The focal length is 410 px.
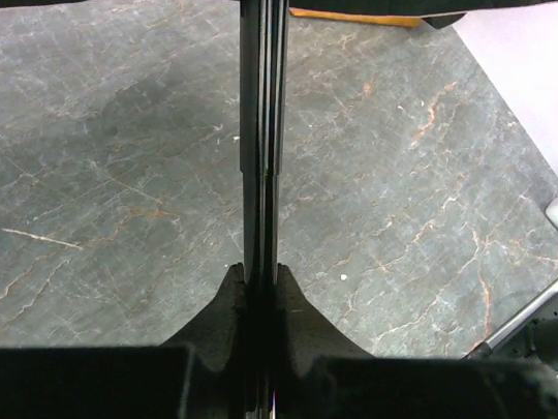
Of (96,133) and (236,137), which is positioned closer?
(96,133)

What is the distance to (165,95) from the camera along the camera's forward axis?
469 mm

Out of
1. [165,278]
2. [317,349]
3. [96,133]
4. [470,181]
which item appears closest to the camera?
[317,349]

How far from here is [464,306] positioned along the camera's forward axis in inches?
19.93

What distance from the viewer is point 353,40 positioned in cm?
62.6

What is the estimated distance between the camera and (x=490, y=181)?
61.4 centimetres

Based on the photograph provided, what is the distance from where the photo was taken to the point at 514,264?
56.5 centimetres

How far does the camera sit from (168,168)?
435 millimetres

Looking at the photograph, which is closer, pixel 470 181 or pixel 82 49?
pixel 82 49

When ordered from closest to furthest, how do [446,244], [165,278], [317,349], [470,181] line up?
[317,349]
[165,278]
[446,244]
[470,181]

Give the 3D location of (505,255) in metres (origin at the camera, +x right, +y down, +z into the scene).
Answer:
(0.316, 0.064, 0.566)

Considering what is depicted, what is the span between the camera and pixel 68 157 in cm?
40.0

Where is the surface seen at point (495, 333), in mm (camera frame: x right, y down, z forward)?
(273, 156, 508)

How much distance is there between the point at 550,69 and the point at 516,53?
0.062m

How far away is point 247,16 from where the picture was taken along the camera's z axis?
0.294 ft

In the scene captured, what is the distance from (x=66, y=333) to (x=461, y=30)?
779 mm

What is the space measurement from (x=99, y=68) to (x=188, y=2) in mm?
164

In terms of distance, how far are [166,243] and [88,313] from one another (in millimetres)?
97

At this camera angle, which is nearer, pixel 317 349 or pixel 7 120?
pixel 317 349

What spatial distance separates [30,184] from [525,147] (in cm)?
71.6

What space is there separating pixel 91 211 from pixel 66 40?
0.208 metres

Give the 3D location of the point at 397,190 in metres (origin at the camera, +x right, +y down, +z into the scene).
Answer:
(0.156, -0.024, 0.539)

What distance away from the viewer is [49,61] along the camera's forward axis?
43.3cm
